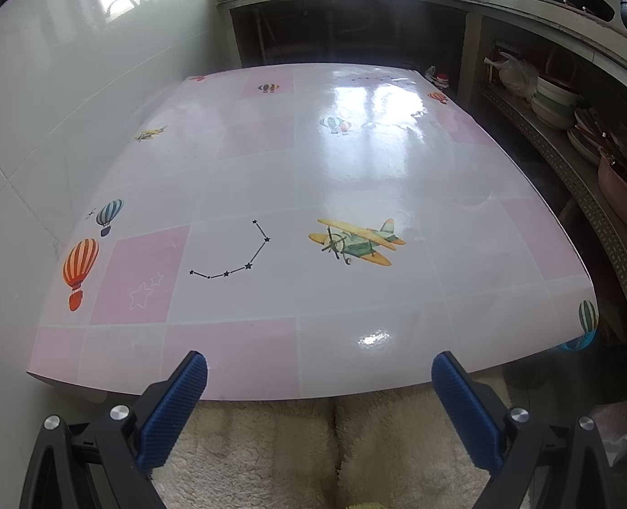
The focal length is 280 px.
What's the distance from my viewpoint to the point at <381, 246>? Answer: 20.7 centimetres
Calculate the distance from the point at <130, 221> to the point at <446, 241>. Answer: 31.4 centimetres
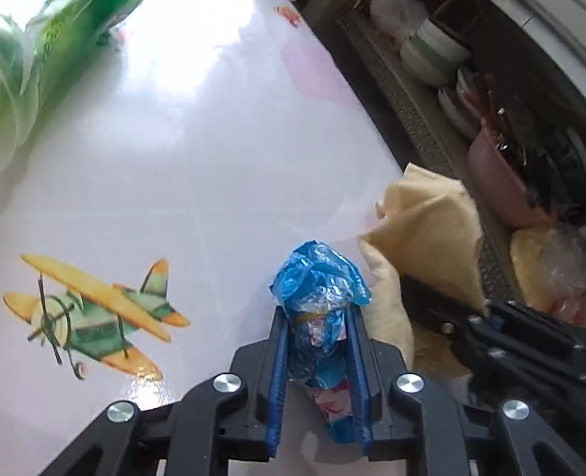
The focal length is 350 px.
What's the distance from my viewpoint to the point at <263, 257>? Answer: 16.2 centimetres
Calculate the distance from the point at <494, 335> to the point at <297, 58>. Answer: 27.2 centimetres
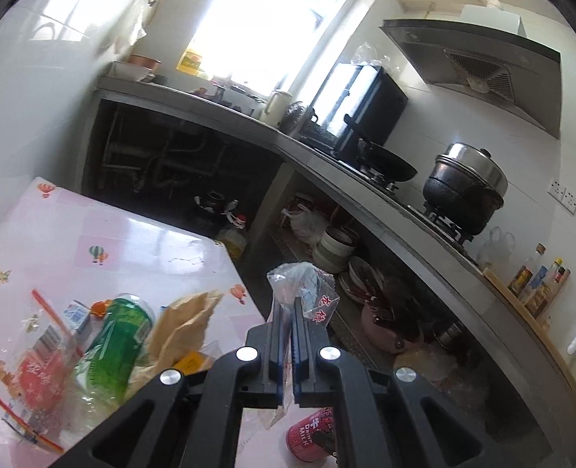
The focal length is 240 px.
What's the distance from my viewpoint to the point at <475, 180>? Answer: 56.7 centimetres
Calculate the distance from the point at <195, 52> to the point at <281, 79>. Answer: 68.6 centimetres
